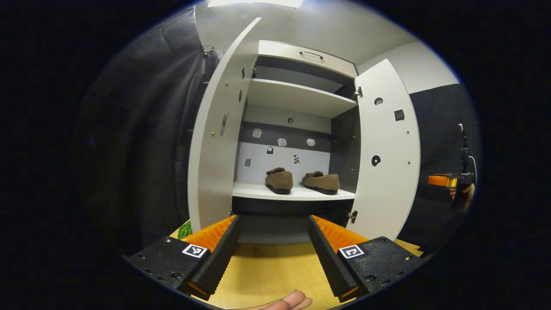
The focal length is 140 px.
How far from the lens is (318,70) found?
482 millimetres

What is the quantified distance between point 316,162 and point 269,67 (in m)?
0.59

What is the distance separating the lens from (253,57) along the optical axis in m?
0.33

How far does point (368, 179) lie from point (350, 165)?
14.0cm

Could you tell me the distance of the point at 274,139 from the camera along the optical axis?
671mm

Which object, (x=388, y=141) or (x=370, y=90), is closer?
(x=388, y=141)

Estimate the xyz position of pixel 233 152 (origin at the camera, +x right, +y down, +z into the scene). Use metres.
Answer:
(-0.110, -0.015, 0.347)

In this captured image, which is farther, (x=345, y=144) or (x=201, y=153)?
(x=345, y=144)

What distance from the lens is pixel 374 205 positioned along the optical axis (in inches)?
13.24

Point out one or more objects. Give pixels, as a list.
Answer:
- handle (310, 54)

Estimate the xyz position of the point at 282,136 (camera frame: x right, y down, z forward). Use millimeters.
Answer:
(36, -118, 675)

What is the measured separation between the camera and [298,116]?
2.237ft

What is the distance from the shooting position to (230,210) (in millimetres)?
353

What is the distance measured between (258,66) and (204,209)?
0.65 metres

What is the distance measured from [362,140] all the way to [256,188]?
452 millimetres

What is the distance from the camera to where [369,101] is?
0.39 meters

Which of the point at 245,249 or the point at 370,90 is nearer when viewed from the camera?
the point at 370,90

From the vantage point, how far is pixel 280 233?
44.0 cm
